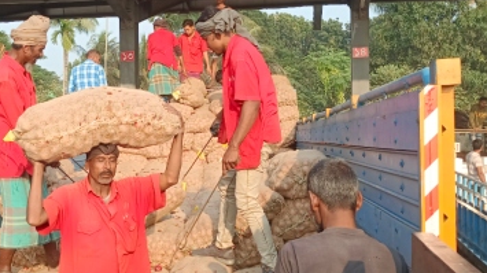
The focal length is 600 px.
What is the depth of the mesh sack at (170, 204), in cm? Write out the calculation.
Opposite edges: (145, 222), (184, 189)
Physical size ≈ 38.2 cm
Apparent size = √((184 - 145)² + (222 - 189)²) = 51 px
Depth = focal length × physical size / apparent size = 600 × 38.2 / 51 = 449.4 cm
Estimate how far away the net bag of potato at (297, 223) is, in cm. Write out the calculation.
Opposite edges: (271, 229), (314, 216)
Physical size ≈ 30.9 cm
Apparent size = √((314 - 271)² + (229 - 216)²) = 45 px
Depth = focal length × physical size / apparent size = 600 × 30.9 / 45 = 412.0 cm
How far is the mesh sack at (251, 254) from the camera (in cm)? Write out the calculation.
Opposite edges: (234, 244), (283, 244)
Physical size ≈ 32.8 cm
Apparent size = 283 - 234 = 49 px
Depth = focal length × physical size / apparent size = 600 × 32.8 / 49 = 401.6 cm
